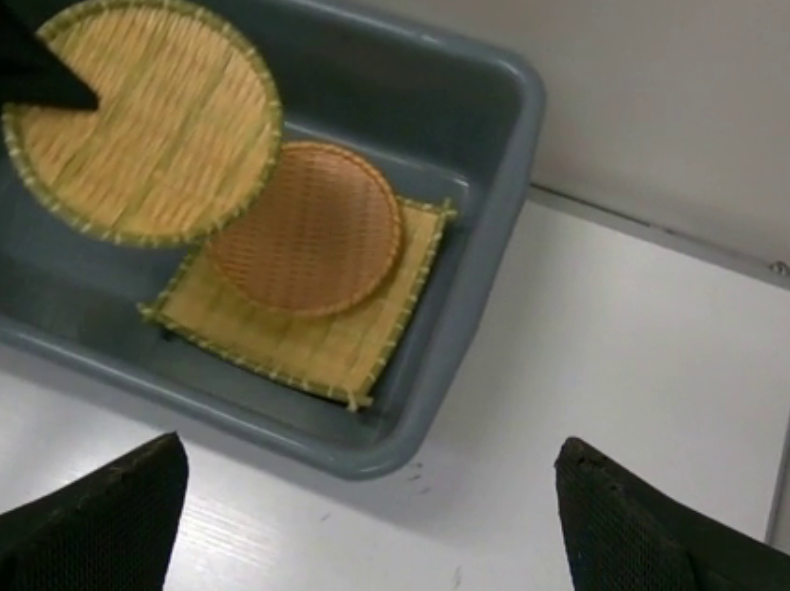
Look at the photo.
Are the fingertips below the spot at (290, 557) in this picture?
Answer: No.
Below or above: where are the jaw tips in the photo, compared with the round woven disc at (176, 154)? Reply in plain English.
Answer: The jaw tips appear below the round woven disc at (176, 154) in the photo.
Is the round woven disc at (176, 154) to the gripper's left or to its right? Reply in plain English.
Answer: For alignment with the round woven disc at (176, 154), the direction of travel is left.
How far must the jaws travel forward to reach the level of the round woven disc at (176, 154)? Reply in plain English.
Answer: Depth-wise, along the approach, the round woven disc at (176, 154) lies in front of the fingers by 0.350 m.
